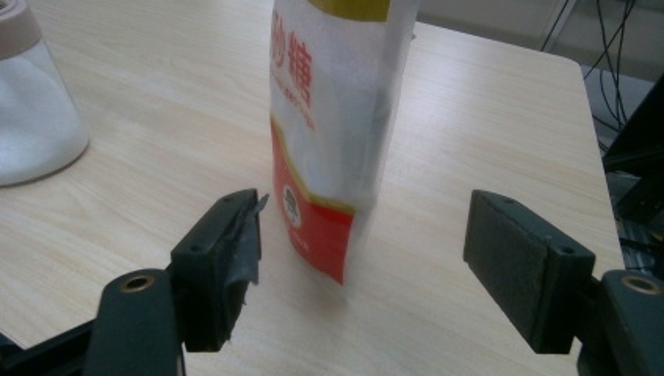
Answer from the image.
depth separation the spot at pixel 256,202 to the spot at pixel 104,278	7.7 centimetres.
distance camera to the spot at pixel 171,359	4.9 centimetres.
the spot at pixel 74,332 distance from lens	6.1 centimetres.
farther from lens, the spot at pixel 205,80 or the spot at pixel 63,284	The spot at pixel 205,80.
the spot at pixel 277,298 camera distance	17.5 centimetres.
